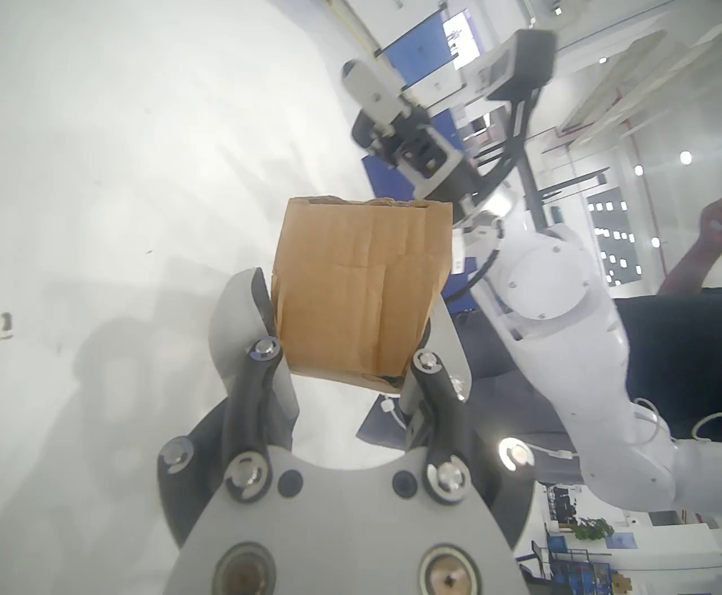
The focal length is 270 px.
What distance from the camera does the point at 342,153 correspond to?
1.532 feet

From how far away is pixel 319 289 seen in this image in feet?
0.371

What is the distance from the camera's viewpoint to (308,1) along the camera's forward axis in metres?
2.349

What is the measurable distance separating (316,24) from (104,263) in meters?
3.349

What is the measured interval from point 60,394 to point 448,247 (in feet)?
0.617

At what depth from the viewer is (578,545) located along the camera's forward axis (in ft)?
13.228

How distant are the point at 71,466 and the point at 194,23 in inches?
15.01

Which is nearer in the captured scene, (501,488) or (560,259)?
(501,488)

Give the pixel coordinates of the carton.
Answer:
[355, 270]

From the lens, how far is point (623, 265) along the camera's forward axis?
15.573 feet

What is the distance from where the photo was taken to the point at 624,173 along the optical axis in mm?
4653

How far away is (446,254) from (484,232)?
14.6 centimetres

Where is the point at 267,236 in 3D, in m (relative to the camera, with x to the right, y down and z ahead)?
(-0.081, -0.059, 0.261)

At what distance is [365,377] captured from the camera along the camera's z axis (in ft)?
0.357

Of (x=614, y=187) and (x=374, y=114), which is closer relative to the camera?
(x=374, y=114)

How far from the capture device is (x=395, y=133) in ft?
0.668

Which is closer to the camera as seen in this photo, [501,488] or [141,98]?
[501,488]

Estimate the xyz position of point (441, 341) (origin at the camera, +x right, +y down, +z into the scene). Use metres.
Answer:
(0.036, 0.017, 0.105)
